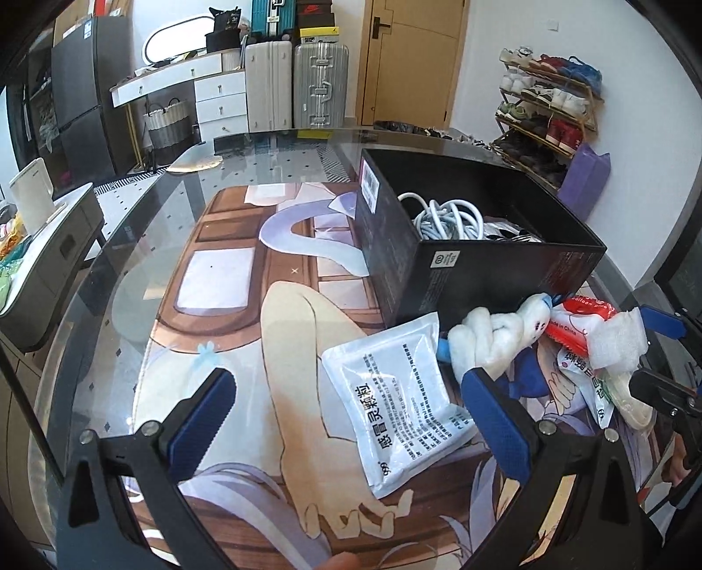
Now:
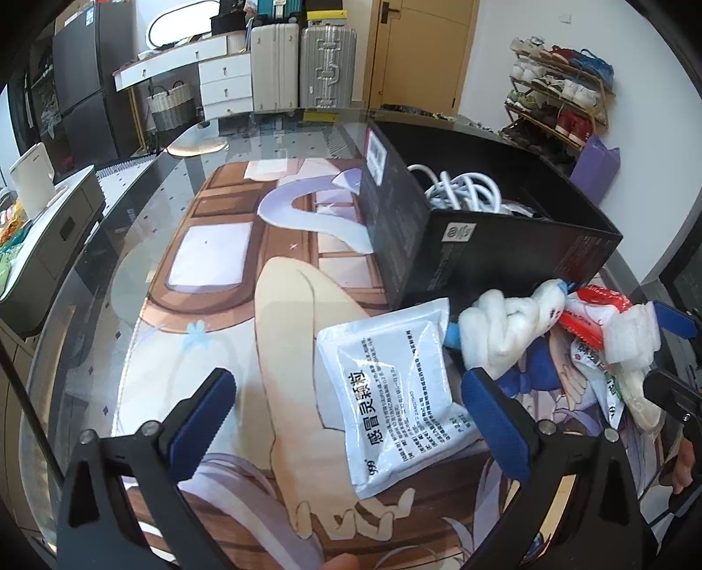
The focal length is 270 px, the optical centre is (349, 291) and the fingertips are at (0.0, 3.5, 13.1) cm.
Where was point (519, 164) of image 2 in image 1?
[507, 183]
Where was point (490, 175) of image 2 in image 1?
[476, 199]
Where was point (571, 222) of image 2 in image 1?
[553, 241]
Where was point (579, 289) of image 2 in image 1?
[565, 300]
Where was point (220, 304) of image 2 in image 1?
[227, 325]
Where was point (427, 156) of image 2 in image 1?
[418, 181]
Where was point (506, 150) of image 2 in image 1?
[494, 170]
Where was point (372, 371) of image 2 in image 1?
[375, 383]
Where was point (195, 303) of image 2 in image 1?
[204, 325]
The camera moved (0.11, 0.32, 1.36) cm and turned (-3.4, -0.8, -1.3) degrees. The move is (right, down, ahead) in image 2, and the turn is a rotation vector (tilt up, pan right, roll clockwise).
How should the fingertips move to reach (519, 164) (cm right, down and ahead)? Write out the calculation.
Same point in image 1: (507, 183)
Lens distortion: too large to triangulate
Estimated depth ≈ 19.4 cm
Right of the camera ≈ 15.9 cm
Down from the camera ≈ -11.8 cm
From the fingertips = (right, down, depth) - fingertips = (15.9, -11.8, 19.4) - (0.0, 3.5, 13.1) = (15.9, -15.3, 6.3) cm
If I closed now, would that point be between the fingertips? no
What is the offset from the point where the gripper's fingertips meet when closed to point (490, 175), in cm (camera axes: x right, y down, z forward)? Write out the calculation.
Same point in image 1: (476, 199)
Lens distortion: too large to triangulate
Estimated depth ≈ 20.2 cm
Right of the camera ≈ 12.6 cm
Down from the camera ≈ -10.4 cm
From the fingertips = (right, down, depth) - fingertips = (12.6, -10.4, 20.2) - (0.0, 3.5, 13.1) = (12.6, -13.9, 7.1) cm
If I closed now, would that point be between the fingertips? no
